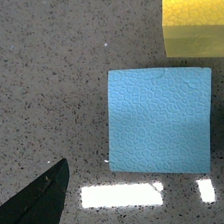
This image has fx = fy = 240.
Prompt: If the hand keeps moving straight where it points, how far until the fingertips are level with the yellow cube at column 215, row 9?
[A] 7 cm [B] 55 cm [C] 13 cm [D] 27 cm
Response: A

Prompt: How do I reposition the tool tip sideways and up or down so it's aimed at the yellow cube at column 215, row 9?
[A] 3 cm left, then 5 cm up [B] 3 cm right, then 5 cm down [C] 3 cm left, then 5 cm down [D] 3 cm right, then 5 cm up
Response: D

